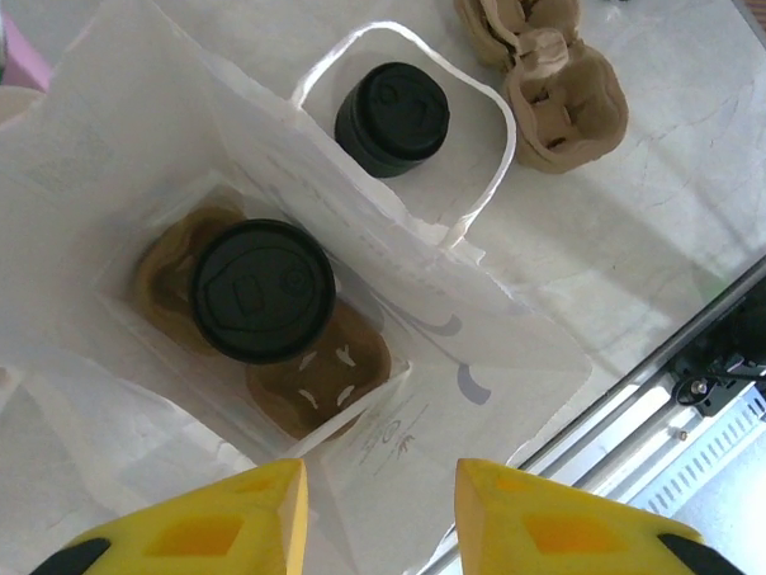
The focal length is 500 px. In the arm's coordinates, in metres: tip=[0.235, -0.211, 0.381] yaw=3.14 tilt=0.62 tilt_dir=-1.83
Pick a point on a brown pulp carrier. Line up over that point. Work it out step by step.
Brown pulp carrier: pixel (325, 378)
Going straight down, the gripper lands at: (308, 395)
Gap right in the image ≈ 0.015 m
Gap up in the image ≈ 0.014 m
Image right, in the arm's axes = (cos(yaw), sin(yaw)) = (cos(3.14), sin(3.14)) = (-1.000, 0.002)
Image up, in the arm's axes = (-sin(yaw), cos(yaw)) = (-0.002, -1.000)
Move = gap right × image right + gap up × image up = 0.015 × (-1.000, 0.002) + 0.014 × (-0.002, -1.000) = (-0.015, -0.014) m
Goal = tip + move = (0.235, -0.211) + (-0.015, -0.014) = (0.220, -0.225) m
Length of the move = √((-0.015)² + (-0.014)²) = 0.021 m
Lined up already (within 0.02 m)? 0.021 ≥ 0.02, so no
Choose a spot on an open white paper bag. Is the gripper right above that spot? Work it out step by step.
Open white paper bag: pixel (486, 359)
Going straight down, the gripper lands at: (308, 395)
Gap right in the image ≈ 0.085 m
Gap up in the image ≈ 0.026 m
Image right, in the arm's axes = (cos(yaw), sin(yaw)) = (cos(3.14), sin(3.14)) = (-1.000, 0.002)
Image up, in the arm's axes = (-sin(yaw), cos(yaw)) = (-0.002, -1.000)
Move = gap right × image right + gap up × image up = 0.085 × (-1.000, 0.002) + 0.026 × (-0.002, -1.000) = (-0.085, -0.026) m
Goal = tip + move = (0.235, -0.211) + (-0.085, -0.026) = (0.150, -0.237) m
Length of the move = √((-0.085)² + (-0.026)²) = 0.089 m
Lined up (within 0.02 m)? 0.089 ≥ 0.02, so no
